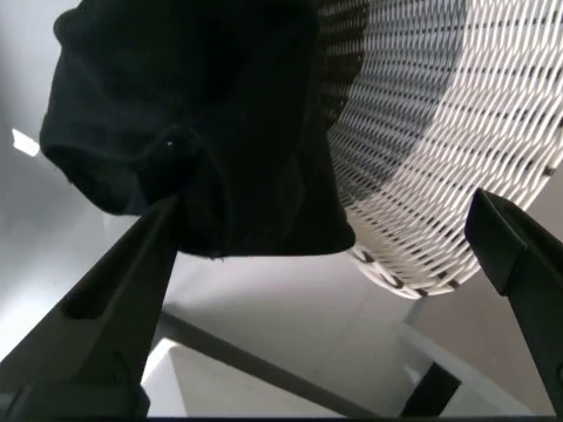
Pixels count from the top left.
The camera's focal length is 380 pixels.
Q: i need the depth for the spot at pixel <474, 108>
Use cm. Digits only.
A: 36.5
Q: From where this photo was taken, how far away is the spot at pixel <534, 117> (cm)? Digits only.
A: 31.6
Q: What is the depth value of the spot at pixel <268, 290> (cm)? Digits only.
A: 75.3
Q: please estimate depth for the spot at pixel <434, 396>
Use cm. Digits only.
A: 98.2
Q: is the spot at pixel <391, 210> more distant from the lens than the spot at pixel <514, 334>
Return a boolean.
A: False
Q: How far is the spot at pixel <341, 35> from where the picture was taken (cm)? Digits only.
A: 50.5
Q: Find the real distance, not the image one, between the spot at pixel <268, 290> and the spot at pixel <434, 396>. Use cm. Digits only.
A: 59.6
